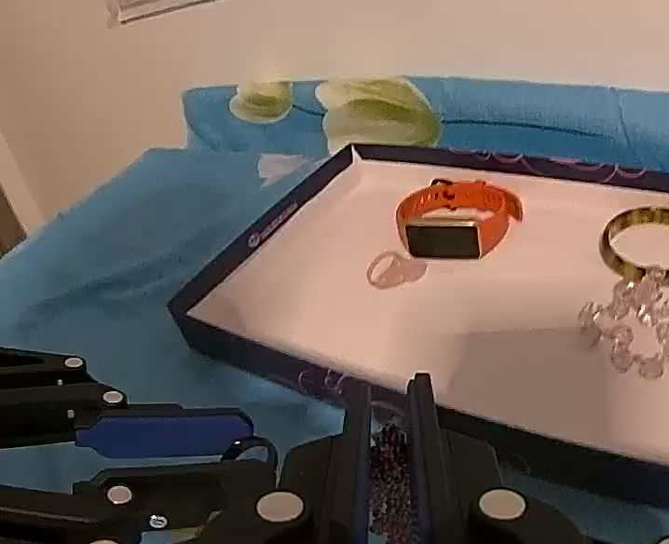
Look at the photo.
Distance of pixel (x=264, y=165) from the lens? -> 48 cm
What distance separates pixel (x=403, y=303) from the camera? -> 30 cm
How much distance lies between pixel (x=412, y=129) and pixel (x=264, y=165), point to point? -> 13 cm
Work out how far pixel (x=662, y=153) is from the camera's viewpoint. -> 32 cm
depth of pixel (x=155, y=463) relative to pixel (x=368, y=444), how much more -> 13 cm
